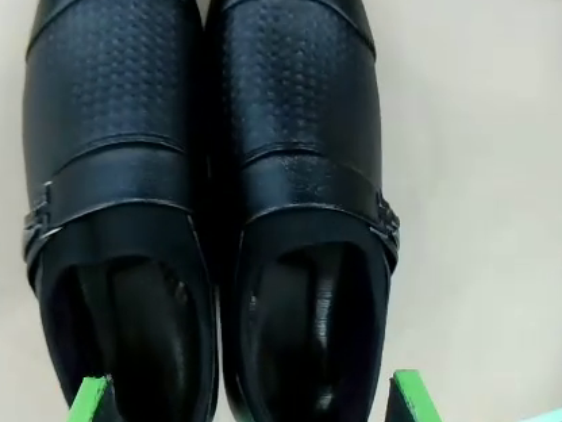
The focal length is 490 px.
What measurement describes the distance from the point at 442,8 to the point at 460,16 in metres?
0.013

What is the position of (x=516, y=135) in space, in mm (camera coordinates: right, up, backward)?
(150, 50, -287)

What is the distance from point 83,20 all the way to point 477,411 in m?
0.351

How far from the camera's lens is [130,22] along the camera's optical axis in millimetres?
179

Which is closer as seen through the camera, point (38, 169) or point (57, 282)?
point (57, 282)

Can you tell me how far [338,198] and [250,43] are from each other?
0.075 metres

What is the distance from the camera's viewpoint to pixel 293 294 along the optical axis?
0.173 metres

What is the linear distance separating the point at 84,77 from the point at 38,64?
0.104 ft

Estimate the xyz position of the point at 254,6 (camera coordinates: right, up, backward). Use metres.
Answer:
(-0.010, 0.087, -0.195)

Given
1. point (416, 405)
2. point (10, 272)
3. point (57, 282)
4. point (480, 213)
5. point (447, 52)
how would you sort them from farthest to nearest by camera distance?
point (480, 213), point (447, 52), point (10, 272), point (57, 282), point (416, 405)

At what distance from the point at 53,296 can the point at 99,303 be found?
0.017 meters

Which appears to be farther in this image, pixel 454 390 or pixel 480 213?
pixel 454 390

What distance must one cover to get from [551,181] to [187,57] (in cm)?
25.2

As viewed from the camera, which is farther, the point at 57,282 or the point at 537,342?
the point at 537,342

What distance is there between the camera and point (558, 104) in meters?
0.290

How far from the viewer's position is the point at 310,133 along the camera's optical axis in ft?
0.604

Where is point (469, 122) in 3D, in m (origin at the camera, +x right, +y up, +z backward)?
(0.113, 0.054, -0.277)

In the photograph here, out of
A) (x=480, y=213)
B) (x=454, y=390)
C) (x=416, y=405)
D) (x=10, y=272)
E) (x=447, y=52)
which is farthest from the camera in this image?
(x=454, y=390)

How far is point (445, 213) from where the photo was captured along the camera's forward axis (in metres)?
0.284

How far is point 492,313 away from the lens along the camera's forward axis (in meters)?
0.307

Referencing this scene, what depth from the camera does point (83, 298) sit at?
15.8 centimetres

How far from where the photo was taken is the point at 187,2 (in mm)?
195

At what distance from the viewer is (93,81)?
0.173m
